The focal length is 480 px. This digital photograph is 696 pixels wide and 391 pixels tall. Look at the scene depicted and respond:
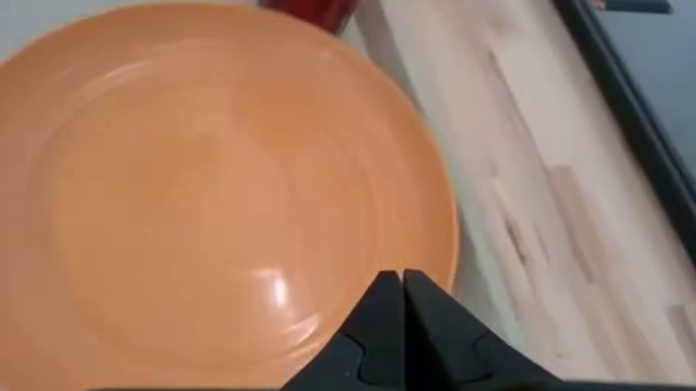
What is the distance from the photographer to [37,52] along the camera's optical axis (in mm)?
237

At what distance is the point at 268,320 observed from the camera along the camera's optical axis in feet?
0.770

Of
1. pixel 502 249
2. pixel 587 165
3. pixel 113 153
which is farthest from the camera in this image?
pixel 587 165

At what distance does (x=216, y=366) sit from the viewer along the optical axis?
0.215m

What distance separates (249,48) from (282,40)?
0.068 feet

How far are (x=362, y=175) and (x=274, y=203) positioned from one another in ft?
0.182

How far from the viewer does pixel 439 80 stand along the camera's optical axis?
0.365 m

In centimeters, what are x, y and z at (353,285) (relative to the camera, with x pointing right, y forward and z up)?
(0.3, 25.3, -4.8)

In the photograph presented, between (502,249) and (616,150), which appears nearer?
(502,249)

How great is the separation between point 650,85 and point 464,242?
2.077 meters

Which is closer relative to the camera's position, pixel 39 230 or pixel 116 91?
pixel 39 230

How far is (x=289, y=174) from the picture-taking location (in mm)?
279

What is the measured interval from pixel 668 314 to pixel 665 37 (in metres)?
2.354

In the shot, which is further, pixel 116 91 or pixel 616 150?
pixel 616 150

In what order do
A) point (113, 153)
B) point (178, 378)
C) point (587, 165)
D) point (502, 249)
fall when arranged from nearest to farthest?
1. point (178, 378)
2. point (113, 153)
3. point (502, 249)
4. point (587, 165)

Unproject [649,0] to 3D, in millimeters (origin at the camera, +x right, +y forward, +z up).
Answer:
(1413, 2274, 913)

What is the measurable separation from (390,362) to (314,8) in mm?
285

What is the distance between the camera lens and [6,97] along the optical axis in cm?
22.8

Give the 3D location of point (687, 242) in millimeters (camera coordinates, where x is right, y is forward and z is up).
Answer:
(251, 352, -34)

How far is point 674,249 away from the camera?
1.138 ft

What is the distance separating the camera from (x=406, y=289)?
0.305 ft

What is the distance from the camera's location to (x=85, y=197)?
9.31 inches

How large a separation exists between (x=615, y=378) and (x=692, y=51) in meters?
2.478
